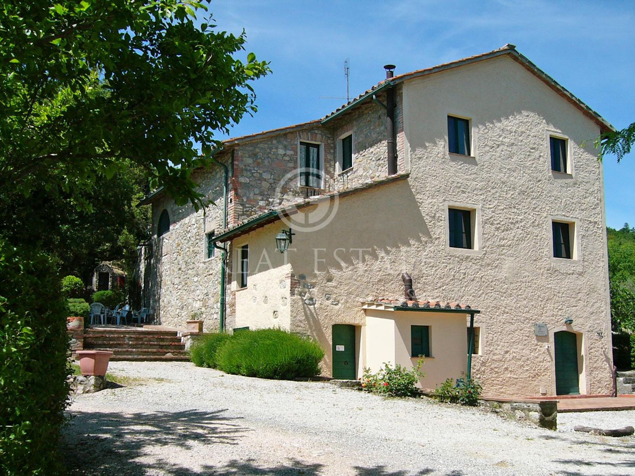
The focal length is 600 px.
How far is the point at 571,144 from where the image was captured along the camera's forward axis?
18.5 meters

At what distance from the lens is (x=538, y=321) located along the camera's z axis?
16762 millimetres

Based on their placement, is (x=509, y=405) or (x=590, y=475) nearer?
(x=590, y=475)

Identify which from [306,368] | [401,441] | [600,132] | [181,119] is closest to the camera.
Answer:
[181,119]

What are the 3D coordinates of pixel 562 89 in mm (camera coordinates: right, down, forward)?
(7361, -4463, 18249)

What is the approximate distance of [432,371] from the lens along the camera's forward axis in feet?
44.0

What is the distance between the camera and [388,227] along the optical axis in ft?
48.9

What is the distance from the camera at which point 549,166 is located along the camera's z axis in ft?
58.8

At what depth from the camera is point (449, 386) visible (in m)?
11.4

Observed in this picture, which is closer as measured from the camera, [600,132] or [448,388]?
[448,388]

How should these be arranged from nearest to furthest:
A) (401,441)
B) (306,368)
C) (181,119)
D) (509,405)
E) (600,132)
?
(181,119), (401,441), (509,405), (306,368), (600,132)

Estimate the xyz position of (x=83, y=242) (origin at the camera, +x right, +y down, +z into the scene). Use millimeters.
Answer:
(-8577, 157, 22018)

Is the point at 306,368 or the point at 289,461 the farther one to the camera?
the point at 306,368

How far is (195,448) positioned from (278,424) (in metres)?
1.74

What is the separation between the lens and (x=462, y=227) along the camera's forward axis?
16450 mm

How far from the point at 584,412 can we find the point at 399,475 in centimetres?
1006

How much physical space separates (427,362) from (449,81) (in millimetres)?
7803

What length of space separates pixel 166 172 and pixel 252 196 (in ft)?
37.2

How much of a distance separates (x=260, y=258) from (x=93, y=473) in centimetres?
970

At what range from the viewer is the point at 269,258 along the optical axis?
14695 mm

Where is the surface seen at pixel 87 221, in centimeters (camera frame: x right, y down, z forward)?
(-837, -62, 2188)

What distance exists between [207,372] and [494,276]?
799 cm

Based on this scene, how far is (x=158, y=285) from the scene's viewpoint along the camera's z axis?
22.8 metres
